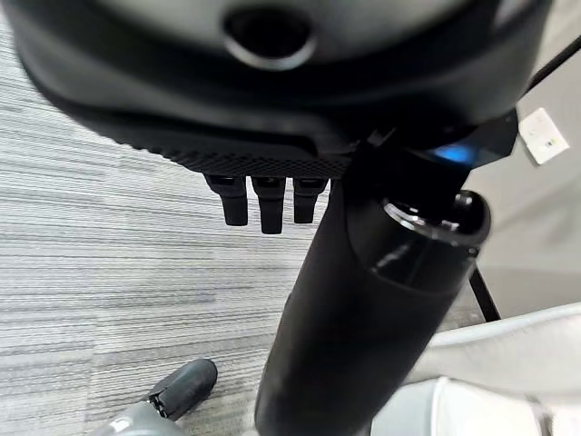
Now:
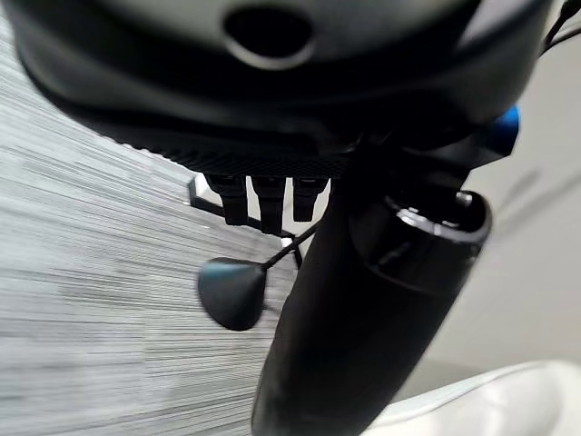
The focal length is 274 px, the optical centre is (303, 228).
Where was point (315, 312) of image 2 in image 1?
on the gripper
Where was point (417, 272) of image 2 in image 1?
on the gripper
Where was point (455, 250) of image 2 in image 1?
on the gripper
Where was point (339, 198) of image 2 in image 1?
on the gripper
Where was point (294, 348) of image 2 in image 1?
on the gripper
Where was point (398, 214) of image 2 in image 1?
moved
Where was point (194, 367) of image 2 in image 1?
hidden
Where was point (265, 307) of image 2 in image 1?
hidden
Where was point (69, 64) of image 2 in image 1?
on the gripper
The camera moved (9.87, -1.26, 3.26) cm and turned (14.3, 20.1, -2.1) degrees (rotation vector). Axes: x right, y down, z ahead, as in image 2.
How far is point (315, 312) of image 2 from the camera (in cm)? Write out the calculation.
Same point in image 1: it moves with the camera, so can't triangulate
Estimated depth ~ 9.7 cm
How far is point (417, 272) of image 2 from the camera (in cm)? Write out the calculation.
Same point in image 1: it moves with the camera, so can't triangulate
Estimated depth ~ 7.7 cm
